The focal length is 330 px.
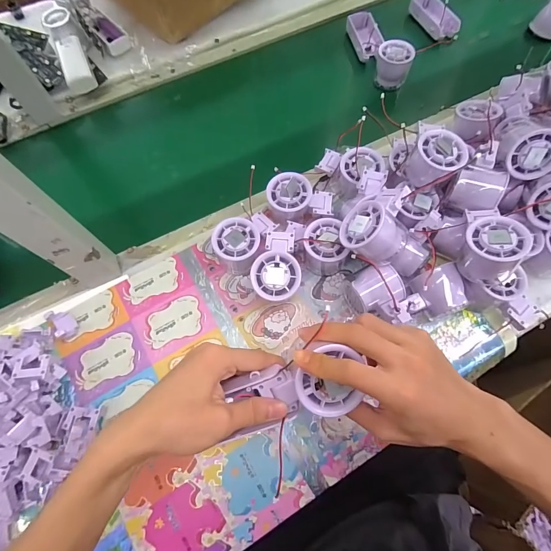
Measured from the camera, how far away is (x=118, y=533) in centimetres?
34.5

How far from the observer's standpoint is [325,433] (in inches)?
14.81

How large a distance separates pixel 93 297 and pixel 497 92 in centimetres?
65.2

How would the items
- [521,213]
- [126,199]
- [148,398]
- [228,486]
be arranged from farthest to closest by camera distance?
[126,199] → [521,213] → [228,486] → [148,398]

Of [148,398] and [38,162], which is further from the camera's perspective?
[38,162]

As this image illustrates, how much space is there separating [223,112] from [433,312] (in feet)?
1.90

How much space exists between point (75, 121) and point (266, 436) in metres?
0.62

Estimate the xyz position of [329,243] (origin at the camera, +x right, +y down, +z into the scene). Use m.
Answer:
(0.065, -0.038, 0.398)

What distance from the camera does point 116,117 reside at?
635 mm

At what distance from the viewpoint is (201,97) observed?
682mm

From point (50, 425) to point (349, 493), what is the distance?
0.41 m

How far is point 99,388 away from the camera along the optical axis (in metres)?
0.40

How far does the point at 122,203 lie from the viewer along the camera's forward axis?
0.72m

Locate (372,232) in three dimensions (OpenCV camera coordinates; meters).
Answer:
(0.103, -0.046, 0.353)

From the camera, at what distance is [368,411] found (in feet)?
0.90

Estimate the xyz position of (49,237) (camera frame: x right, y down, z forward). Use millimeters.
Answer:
(-225, -38, 333)

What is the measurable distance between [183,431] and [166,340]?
193mm

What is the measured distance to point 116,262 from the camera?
45.6 cm

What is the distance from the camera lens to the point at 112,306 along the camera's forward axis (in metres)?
0.43

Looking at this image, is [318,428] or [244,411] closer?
[244,411]

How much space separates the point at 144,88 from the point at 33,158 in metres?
0.23

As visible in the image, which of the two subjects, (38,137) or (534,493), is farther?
(38,137)

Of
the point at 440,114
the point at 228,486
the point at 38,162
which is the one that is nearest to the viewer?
the point at 228,486
